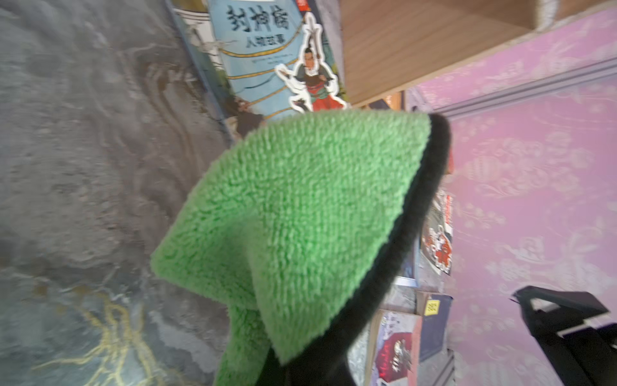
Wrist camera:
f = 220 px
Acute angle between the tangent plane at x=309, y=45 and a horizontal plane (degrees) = 13
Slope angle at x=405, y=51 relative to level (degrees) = 90
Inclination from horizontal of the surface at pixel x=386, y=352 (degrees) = 4
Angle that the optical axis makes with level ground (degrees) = 44
